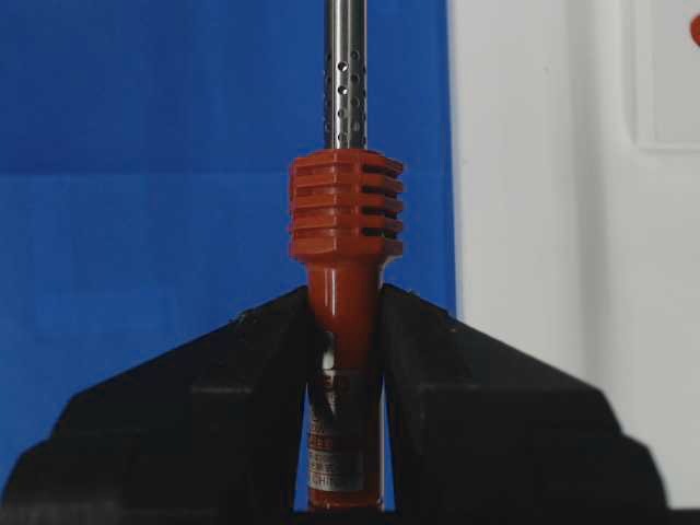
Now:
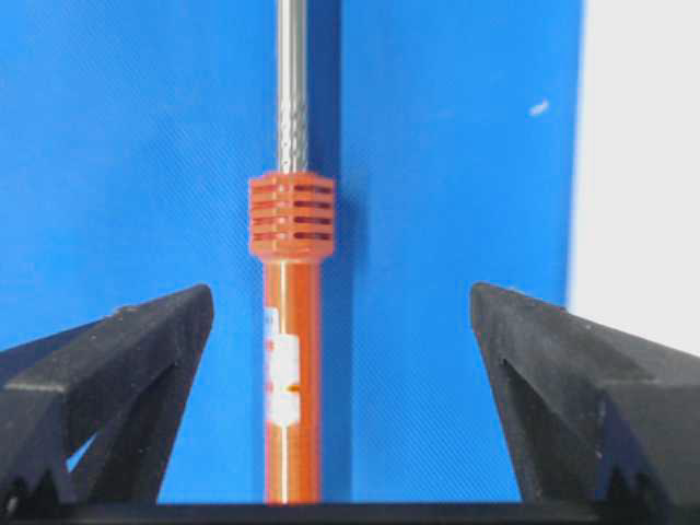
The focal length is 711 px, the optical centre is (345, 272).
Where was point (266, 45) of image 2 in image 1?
out of view
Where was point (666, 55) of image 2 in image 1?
out of view
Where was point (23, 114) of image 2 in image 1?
out of view
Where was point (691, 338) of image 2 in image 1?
out of view
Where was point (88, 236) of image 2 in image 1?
out of view
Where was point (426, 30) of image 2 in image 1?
out of view
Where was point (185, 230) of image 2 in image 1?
out of view
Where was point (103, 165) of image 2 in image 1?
out of view
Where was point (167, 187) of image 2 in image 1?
out of view
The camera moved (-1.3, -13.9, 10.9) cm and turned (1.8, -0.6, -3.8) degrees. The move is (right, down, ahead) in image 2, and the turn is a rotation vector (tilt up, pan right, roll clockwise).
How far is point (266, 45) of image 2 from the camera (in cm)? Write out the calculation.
In image 1: out of view, so can't triangulate
Depth: about 21.1 cm
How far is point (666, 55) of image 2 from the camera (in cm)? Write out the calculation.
In image 1: out of view, so can't triangulate
Depth: about 21.5 cm
